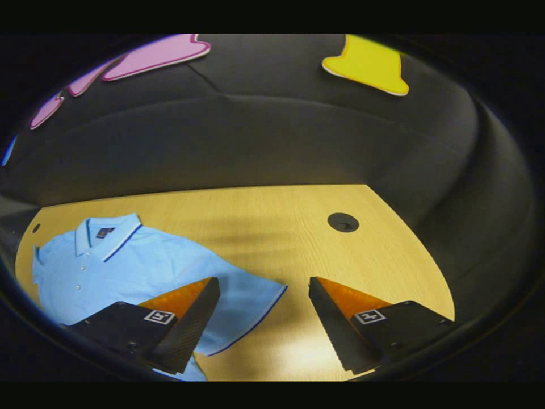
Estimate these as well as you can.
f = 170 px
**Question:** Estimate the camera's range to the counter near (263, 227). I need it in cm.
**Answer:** Roughly 26.4 cm from the viewpoint.

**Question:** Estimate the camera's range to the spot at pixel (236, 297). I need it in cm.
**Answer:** Roughly 16.4 cm from the viewpoint.

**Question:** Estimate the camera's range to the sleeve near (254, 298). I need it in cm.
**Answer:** Roughly 16.5 cm from the viewpoint.

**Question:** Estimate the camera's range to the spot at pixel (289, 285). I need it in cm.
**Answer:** Roughly 18.5 cm from the viewpoint.

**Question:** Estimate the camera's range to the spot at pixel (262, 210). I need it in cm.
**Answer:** Roughly 29.8 cm from the viewpoint.

